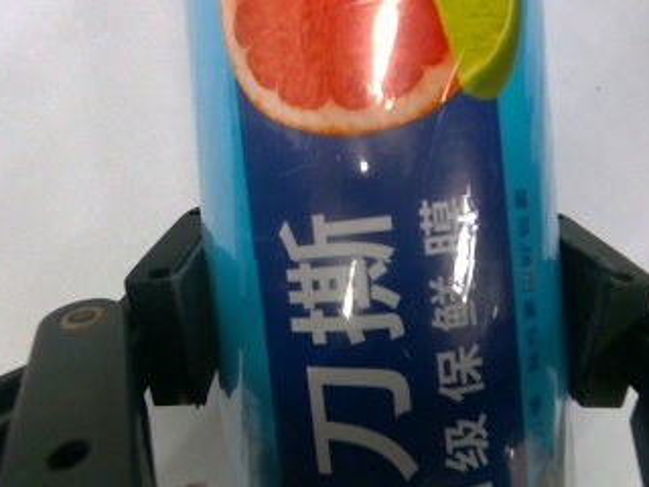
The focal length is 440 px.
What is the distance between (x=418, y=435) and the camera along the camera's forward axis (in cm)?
6.5

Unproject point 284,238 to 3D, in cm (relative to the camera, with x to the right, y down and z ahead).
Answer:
(-0.6, -0.1, 6.5)

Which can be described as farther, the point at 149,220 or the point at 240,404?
the point at 149,220

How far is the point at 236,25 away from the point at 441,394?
0.06m

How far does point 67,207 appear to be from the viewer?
103mm

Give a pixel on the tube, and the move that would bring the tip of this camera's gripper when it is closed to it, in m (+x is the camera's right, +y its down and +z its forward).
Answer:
(374, 252), offset (-0.002, 0.006, -0.044)

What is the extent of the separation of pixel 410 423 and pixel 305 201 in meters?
0.04

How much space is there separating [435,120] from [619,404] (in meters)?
0.07

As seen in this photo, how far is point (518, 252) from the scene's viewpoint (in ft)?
0.22

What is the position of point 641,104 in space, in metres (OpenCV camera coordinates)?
(0.085, -0.037, 0.113)

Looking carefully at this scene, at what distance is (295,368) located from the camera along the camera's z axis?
6.7 centimetres

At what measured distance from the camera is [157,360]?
7.9 centimetres

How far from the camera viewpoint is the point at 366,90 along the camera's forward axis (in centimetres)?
6.1

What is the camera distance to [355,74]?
0.200 ft

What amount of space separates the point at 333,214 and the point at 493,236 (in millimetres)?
24

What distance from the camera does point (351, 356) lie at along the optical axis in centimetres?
6.5

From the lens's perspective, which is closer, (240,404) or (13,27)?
(240,404)

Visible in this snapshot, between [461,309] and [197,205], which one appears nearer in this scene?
[461,309]
